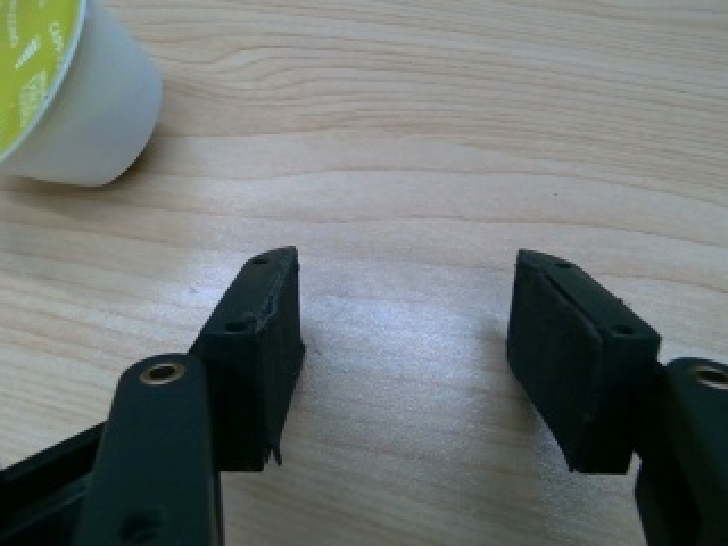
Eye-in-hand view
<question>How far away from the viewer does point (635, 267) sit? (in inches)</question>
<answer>4.8 inches</answer>
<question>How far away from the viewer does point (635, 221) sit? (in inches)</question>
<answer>5.0 inches</answer>
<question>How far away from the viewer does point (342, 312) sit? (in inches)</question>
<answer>4.5 inches</answer>
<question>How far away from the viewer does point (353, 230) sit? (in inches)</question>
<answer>4.9 inches</answer>
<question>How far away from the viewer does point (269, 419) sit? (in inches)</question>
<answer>2.9 inches</answer>
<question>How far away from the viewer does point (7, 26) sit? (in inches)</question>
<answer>4.3 inches</answer>
